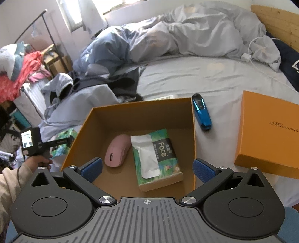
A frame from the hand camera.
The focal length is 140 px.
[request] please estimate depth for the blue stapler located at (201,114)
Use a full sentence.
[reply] The blue stapler located at (201,114) lies at roughly 0.394 metres from the camera.
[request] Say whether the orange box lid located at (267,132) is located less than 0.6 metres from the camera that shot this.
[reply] Yes.
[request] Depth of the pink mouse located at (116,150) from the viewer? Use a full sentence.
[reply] Along the camera's viewing axis, the pink mouse located at (116,150) is 0.381 metres out.
